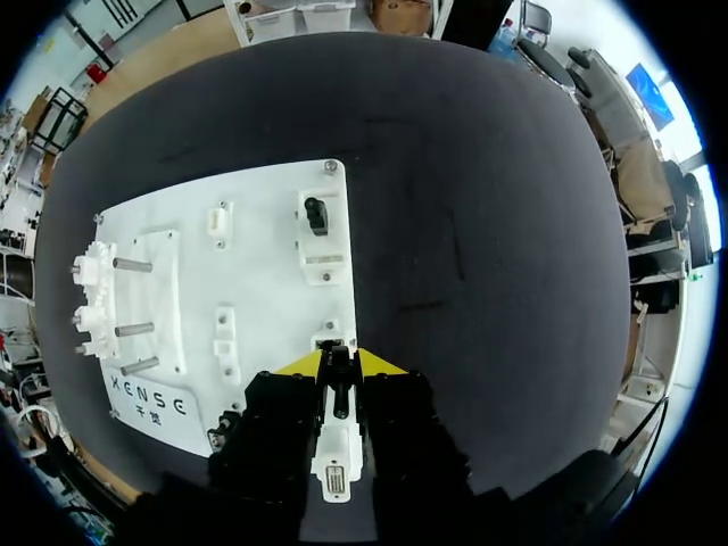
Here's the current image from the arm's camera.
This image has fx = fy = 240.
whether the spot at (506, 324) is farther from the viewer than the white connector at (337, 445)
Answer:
Yes.
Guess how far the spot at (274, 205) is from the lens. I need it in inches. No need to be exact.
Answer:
7
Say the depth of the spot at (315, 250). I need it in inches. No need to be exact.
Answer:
6
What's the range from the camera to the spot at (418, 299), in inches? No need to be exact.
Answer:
7
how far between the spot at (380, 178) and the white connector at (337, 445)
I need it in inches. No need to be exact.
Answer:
7
